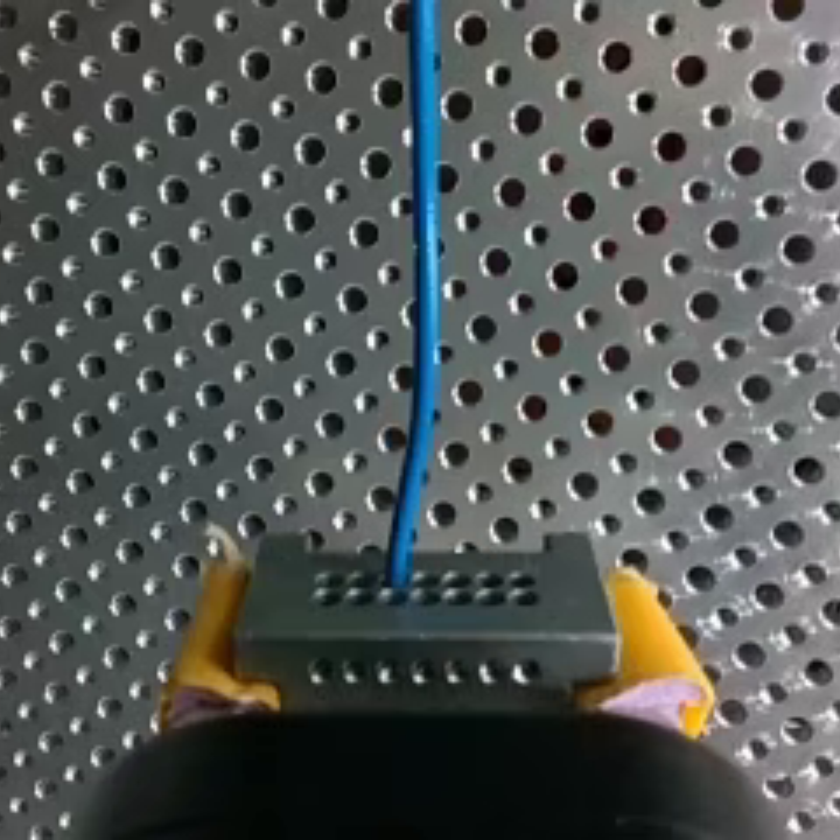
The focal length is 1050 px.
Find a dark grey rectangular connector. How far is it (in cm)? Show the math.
Position in the image: (484, 638)
Endpoints: (239, 623), (614, 623)
Apparent span = 614 - 239 = 375 px
Actual span ~ 4.0 cm
Distance = focal length * actual span / apparent span = 1050 * 4.0 / 375 = 11.2 cm
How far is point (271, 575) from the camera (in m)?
0.122
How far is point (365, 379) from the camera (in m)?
0.323
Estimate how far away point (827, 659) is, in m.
0.318
